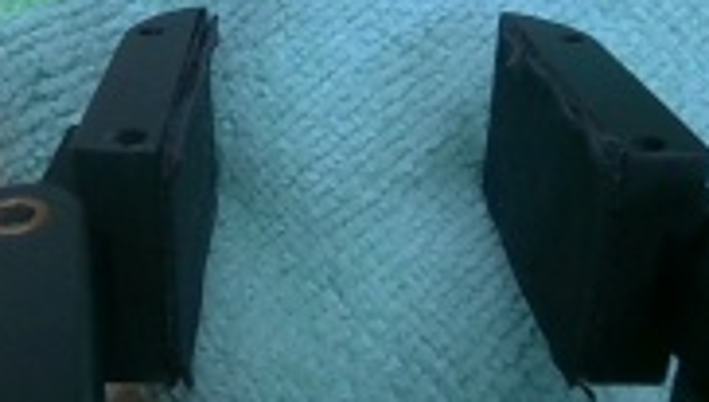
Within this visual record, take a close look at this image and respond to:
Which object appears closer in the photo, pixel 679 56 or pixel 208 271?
pixel 208 271

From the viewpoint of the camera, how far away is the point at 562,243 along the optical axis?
85 millimetres

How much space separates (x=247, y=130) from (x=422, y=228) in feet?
0.079

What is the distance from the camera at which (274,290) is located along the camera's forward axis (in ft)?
0.321

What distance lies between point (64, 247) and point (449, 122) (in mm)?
55

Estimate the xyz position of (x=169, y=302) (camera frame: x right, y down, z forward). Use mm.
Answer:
(-17, 9, 78)

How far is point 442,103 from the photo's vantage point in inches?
4.26

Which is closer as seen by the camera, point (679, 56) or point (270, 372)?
point (270, 372)

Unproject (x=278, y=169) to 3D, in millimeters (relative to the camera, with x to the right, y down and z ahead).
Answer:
(-9, -4, 102)

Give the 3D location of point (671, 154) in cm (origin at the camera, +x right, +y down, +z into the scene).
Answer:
(2.7, -0.4, 7.4)

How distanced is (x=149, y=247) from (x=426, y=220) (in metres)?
0.039

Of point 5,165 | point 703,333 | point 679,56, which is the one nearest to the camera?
point 703,333

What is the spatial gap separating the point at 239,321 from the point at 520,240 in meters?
0.032

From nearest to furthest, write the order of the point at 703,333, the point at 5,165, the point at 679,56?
the point at 703,333, the point at 5,165, the point at 679,56

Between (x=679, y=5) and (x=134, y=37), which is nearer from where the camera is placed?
(x=134, y=37)

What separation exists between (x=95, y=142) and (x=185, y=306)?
1.8 cm

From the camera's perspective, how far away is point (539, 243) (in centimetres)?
9.0

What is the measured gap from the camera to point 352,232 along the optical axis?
0.102 metres

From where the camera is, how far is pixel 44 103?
0.313 feet

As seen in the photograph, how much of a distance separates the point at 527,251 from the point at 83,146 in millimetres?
48

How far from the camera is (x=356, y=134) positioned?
0.105 metres

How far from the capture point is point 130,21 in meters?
0.101

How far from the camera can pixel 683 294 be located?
79mm
